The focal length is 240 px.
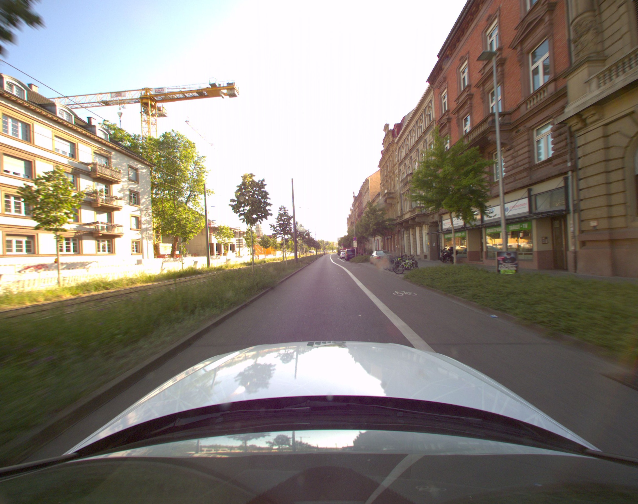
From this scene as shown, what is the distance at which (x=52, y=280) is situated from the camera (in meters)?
12.3

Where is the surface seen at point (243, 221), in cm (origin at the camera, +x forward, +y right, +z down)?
(1227, -412, -147)

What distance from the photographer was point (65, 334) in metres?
3.36

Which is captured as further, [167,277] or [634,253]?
[167,277]

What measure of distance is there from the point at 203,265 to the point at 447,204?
2573 cm

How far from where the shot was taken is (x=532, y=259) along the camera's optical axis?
1223 cm

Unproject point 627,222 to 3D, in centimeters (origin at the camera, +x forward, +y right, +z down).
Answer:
(836, 1065, -99)

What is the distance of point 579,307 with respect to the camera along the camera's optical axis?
4119 mm

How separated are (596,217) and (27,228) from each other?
121 feet

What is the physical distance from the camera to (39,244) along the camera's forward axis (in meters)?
20.9

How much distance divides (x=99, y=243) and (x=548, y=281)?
1454 inches

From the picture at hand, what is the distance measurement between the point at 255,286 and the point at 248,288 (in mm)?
1001

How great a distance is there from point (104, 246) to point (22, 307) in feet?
84.2

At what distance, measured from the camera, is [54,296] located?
34.6ft

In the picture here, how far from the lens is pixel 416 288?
9630 mm

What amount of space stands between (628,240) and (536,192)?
14.2 feet

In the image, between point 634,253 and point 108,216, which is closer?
point 634,253

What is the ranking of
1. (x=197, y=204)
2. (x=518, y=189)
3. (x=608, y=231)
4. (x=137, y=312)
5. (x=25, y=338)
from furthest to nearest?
(x=197, y=204) → (x=518, y=189) → (x=608, y=231) → (x=137, y=312) → (x=25, y=338)

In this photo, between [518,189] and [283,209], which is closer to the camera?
[518,189]

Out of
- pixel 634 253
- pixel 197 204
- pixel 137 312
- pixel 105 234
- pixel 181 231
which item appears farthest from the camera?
pixel 197 204

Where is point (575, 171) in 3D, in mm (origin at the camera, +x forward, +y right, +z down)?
(9886, 10445, -3240)

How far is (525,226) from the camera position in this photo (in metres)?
12.6

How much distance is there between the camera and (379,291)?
29.1 feet
